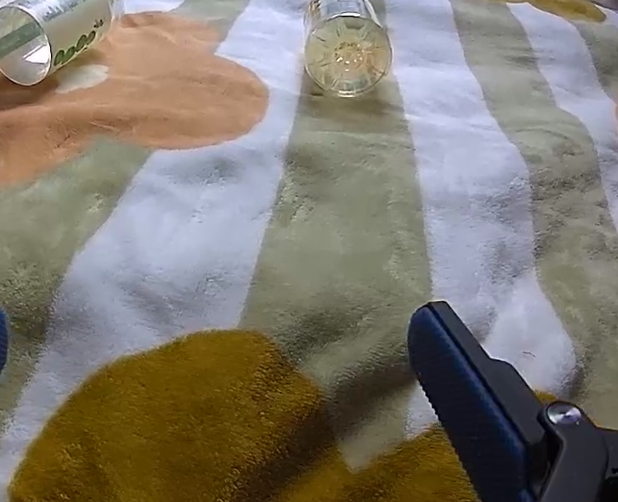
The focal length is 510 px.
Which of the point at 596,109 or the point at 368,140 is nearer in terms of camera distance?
the point at 368,140

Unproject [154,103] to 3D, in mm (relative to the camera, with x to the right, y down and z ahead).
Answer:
(-92, -88, 283)

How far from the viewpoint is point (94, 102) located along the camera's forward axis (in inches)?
10.95

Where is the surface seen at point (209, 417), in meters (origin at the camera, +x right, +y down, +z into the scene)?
(-0.029, 0.053, 0.151)

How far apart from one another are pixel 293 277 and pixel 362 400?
54mm

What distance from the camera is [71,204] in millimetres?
209

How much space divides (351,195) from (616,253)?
16.0cm

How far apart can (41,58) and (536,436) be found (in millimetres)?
336

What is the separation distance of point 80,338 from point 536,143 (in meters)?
0.283

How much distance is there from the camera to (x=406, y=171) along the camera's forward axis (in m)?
0.264

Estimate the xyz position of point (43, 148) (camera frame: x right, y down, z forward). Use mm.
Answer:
(-143, -53, 243)

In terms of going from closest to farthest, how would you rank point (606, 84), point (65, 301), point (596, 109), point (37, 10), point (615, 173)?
point (65, 301) < point (37, 10) < point (615, 173) < point (596, 109) < point (606, 84)

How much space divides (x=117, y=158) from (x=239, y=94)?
0.329 ft

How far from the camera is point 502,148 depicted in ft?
0.952

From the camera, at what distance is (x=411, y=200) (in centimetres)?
24.3

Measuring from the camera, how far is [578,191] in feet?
0.915

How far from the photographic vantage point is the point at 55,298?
16.9cm

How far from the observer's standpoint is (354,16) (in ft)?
1.013

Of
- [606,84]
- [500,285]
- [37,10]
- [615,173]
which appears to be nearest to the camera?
[500,285]

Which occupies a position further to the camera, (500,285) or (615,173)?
(615,173)

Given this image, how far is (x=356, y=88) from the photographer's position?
328mm

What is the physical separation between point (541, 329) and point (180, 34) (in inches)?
13.68

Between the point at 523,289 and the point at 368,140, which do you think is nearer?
the point at 523,289
